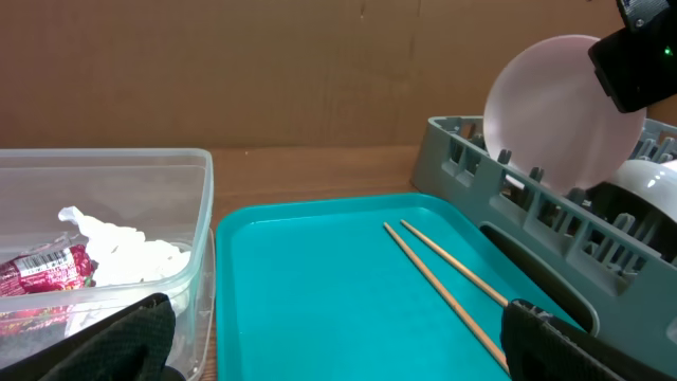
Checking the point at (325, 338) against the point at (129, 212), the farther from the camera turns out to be the point at (129, 212).
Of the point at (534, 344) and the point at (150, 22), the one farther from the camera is the point at (150, 22).
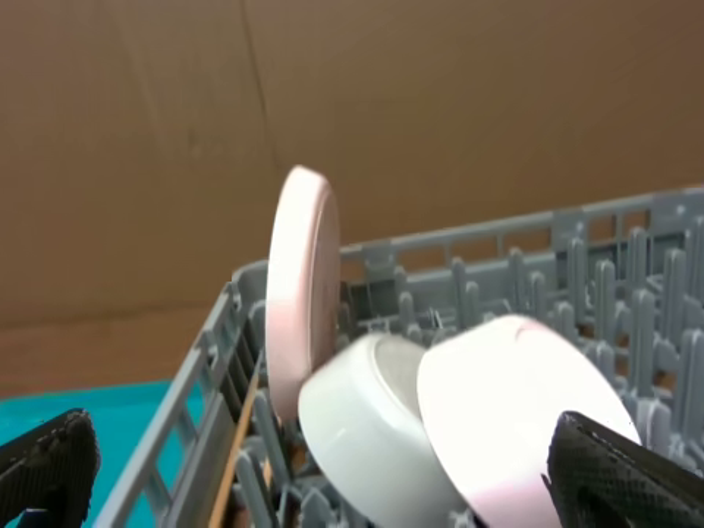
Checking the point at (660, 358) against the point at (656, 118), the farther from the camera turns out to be the point at (656, 118).
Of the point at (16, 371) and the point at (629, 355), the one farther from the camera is the point at (16, 371).
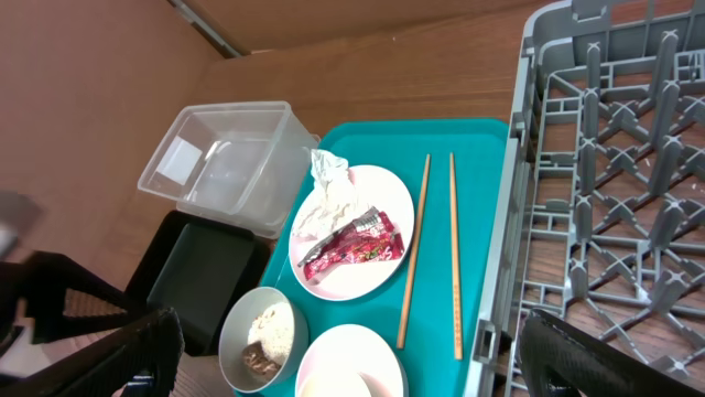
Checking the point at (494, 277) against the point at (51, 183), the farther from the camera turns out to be the point at (51, 183).
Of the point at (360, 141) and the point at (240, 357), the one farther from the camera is the point at (360, 141).
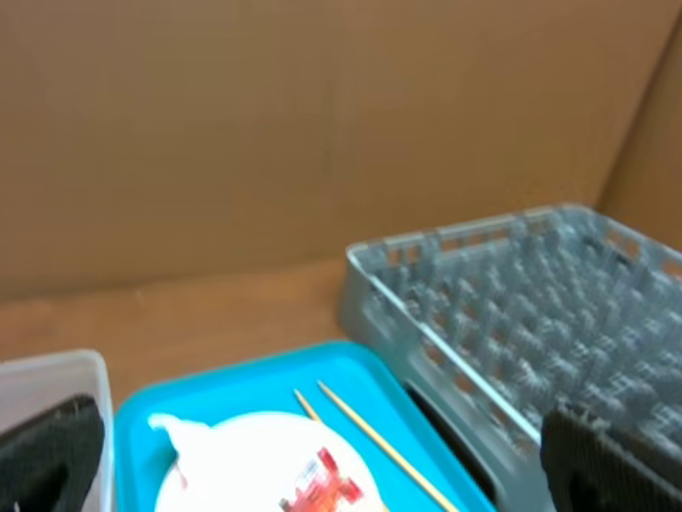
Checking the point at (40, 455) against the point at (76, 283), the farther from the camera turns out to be the point at (76, 283).
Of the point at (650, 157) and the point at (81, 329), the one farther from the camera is the point at (650, 157).
